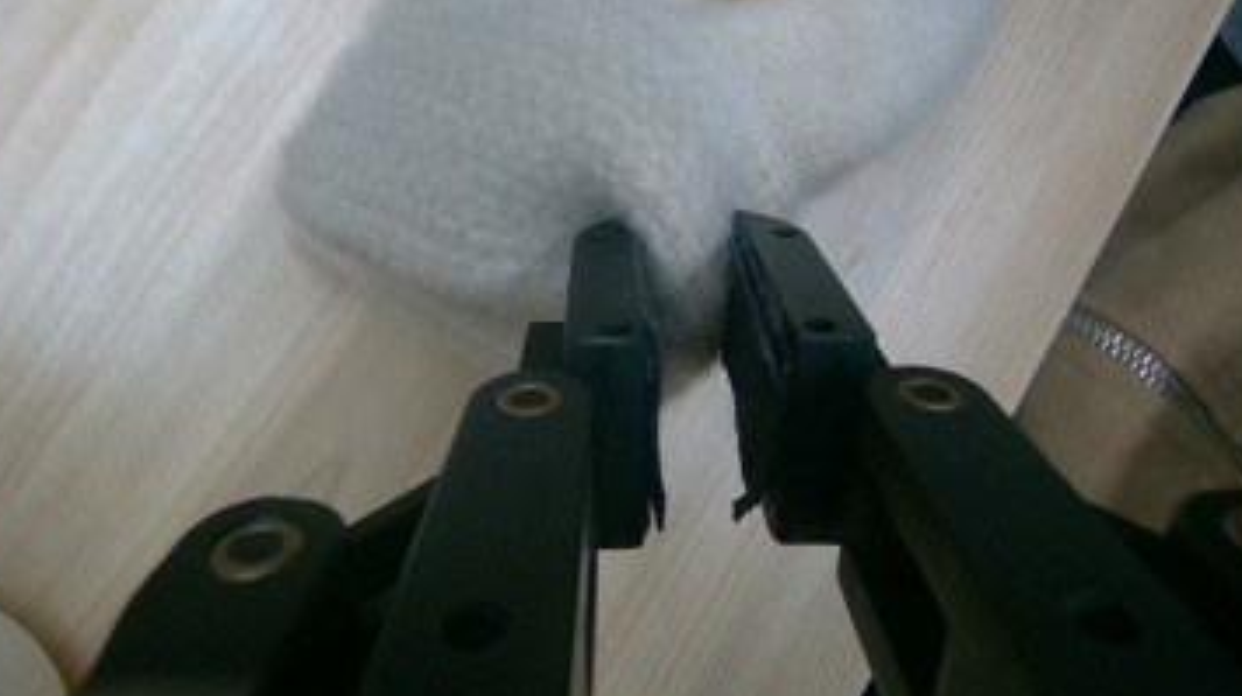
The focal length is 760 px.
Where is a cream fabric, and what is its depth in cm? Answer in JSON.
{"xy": [627, 85], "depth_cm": 11.3}
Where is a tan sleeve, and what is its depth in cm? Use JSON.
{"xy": [1240, 295], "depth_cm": 19.8}
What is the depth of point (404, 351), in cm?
15.9
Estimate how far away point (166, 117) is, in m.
0.15
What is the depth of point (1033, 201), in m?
0.18
